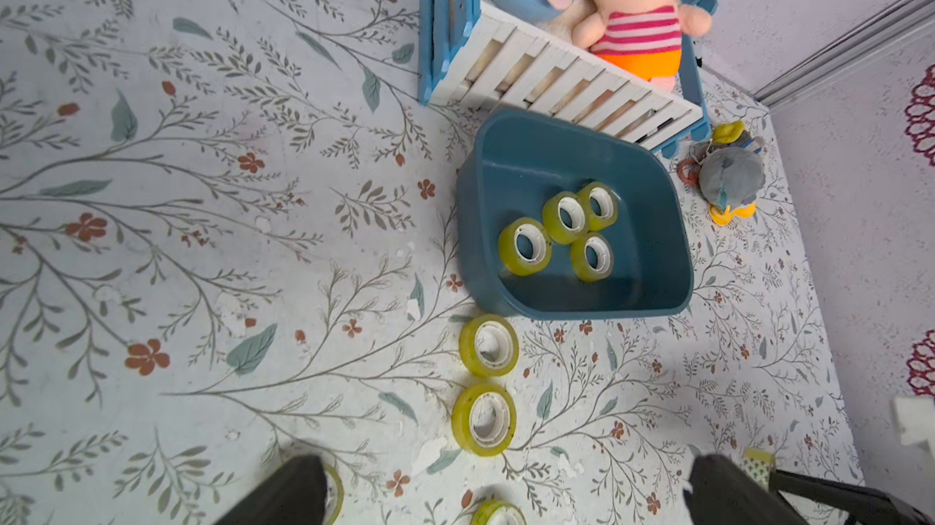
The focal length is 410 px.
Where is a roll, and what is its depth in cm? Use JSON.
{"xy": [524, 261], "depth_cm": 37.3}
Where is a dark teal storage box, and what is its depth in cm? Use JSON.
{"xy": [536, 155], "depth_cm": 40.7}
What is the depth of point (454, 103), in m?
0.40
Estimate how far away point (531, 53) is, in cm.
35.1
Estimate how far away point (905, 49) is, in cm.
71.6
